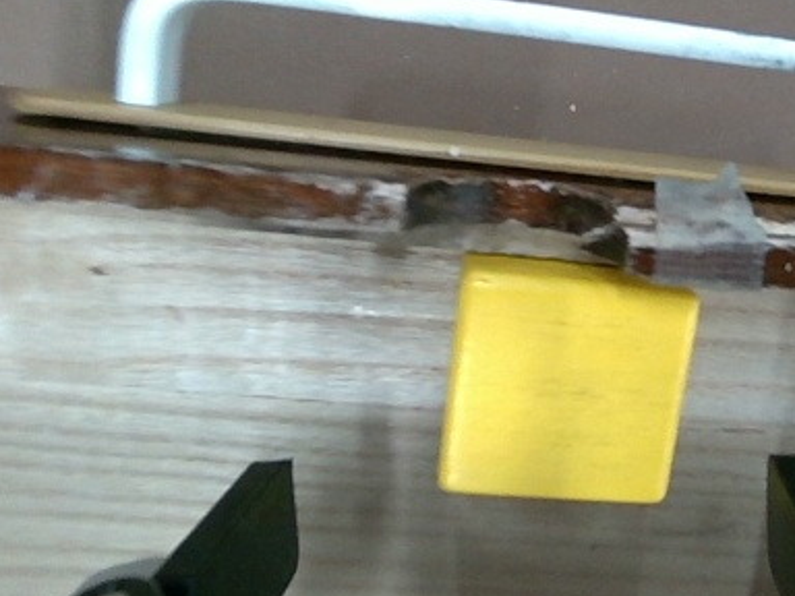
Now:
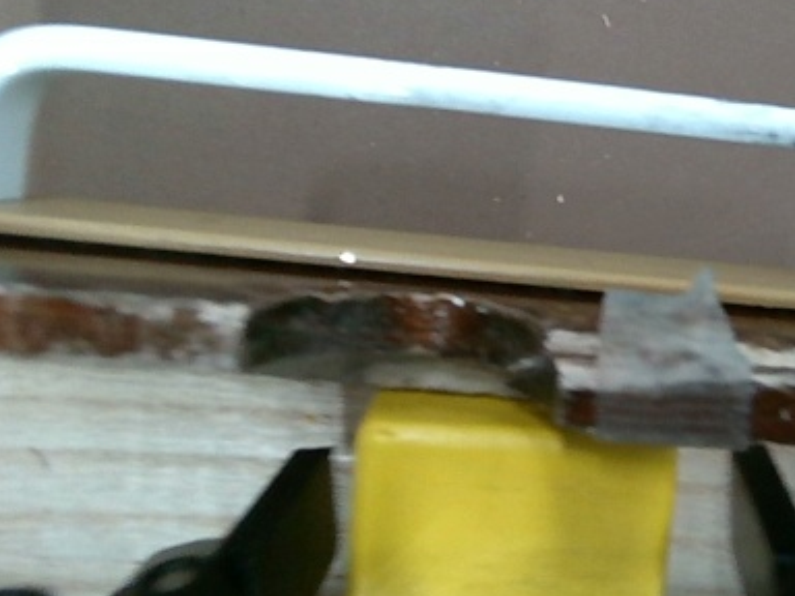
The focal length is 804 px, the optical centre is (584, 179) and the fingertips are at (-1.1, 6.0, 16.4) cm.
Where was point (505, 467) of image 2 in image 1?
[572, 308]
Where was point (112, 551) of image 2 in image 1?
[236, 387]
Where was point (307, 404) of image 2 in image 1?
[392, 273]
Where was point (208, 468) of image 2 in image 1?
[311, 323]
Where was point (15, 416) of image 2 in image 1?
[155, 281]
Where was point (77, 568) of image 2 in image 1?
[208, 400]
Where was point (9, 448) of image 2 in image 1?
[151, 305]
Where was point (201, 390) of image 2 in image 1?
[307, 260]
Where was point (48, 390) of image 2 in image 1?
[181, 259]
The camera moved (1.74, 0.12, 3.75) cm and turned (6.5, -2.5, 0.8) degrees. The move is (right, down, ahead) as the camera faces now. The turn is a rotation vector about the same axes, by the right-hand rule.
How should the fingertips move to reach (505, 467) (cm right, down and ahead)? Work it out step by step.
In image 1: (572, 308)
Lens distortion: small
Without the rotation = (572, 308) rotated by (-6.5, 2.5, -0.8) degrees = (610, 404)
Parallax in x = 610 - 505 = 105 px
Pixels from centre = 610 - 584 = 26 px
Depth = (focal length * move right - pixels from centre * move ahead) / parallax = (804 * 1.74 - 26 * 3.75) / 105 = (1398.96 - 97.5) / 105 = 1301.46 / 105 = 12.4 cm
Right of the camera = (x - centre x) * depth / focal length = (505 - 584) * 12.4 / 804 = -1.2 cm
Down from the camera = (y - centre y) * depth / focal length = (467 - 179) * 12.4 / 804 = 4.4 cm
Offset = (right, down, depth) - fingertips = (-1.2, 4.4, 12.4) - (-1.1, 6.0, 16.4) = (-0.1, -1.6, -4.0) cm
Would closing now pinch that exact spot? no
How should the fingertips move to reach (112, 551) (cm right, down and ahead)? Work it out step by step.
In image 1: (236, 387)
Lens distortion: small
Without the rotation = (236, 387) rotated by (-6.5, 2.5, -0.8) degrees = (269, 488)
Parallax in x = 269 - 112 = 157 px
Pixels from centre = 269 - 584 = -315 px
Depth = (focal length * move right - pixels from centre * move ahead) / parallax = (804 * 1.74 - (-315) * 3.75) / 157 = (1398.96 - (-1181.25)) / 157 = 2580.21 / 157 = 16.4 cm
Right of the camera ≈ -9.8 cm
Down from the camera ≈ 7.7 cm
Offset = (right, down, depth) - fingertips = (-9.8, 7.7, 16.4) - (-1.1, 6.0, 16.4) = (-8.7, 1.7, 0.0) cm
Would closing now pinch that exact spot? no
